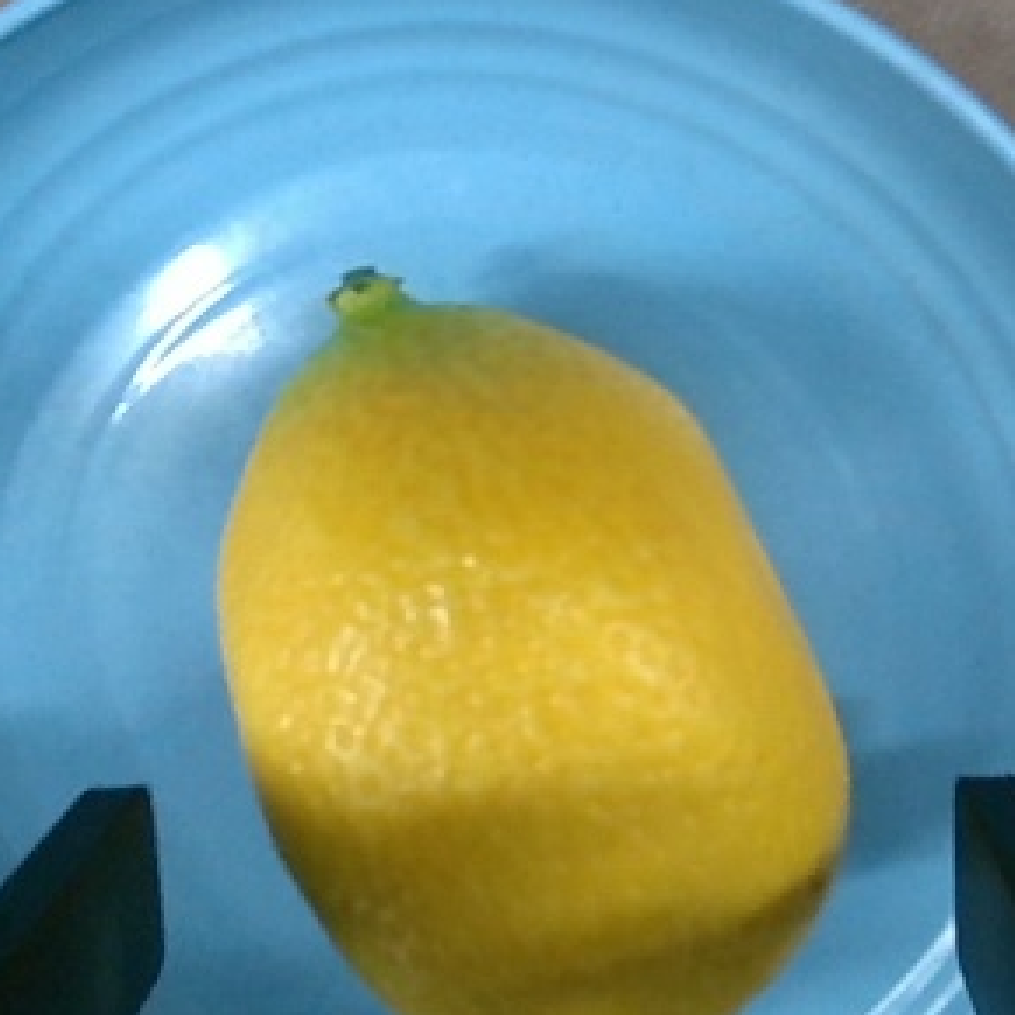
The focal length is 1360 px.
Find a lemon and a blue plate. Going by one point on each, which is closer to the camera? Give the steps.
Lemon: at (544, 740), depth ~ 12.3 cm
Blue plate: at (5, 351), depth ~ 17.6 cm
Depths: 12.3 < 17.6
Closer to the camera: lemon
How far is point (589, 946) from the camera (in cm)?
12.6
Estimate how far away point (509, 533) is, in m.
0.126
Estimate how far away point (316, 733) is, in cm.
12.7
